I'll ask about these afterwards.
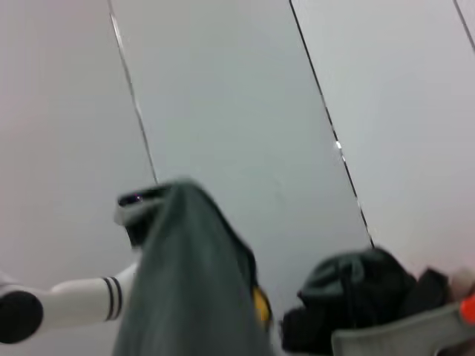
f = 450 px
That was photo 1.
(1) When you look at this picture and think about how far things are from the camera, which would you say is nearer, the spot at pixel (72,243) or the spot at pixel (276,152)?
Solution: spot at pixel (72,243)
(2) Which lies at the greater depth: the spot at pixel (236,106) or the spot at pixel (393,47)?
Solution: spot at pixel (236,106)
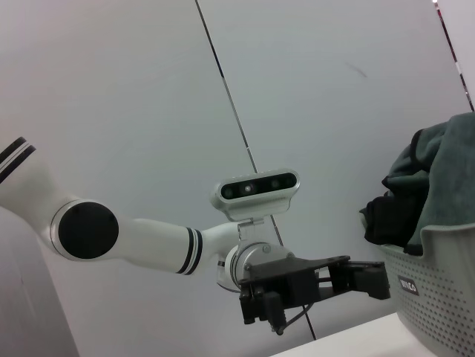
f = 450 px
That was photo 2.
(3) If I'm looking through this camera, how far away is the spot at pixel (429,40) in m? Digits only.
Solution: 0.793
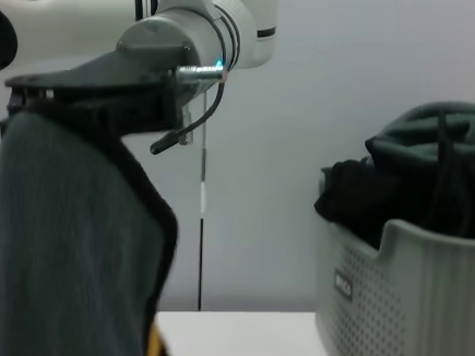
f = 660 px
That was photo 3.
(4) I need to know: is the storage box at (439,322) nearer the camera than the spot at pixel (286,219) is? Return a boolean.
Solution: true
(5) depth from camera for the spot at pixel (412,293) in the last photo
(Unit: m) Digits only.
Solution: 0.503
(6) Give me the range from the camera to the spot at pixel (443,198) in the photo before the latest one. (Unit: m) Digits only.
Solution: 0.507
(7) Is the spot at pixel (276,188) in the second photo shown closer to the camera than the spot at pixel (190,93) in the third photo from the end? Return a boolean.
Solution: true
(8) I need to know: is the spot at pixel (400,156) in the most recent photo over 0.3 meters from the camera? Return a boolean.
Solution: true
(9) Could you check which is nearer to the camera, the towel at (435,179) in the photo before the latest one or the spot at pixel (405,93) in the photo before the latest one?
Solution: towel at (435,179) in the photo before the latest one
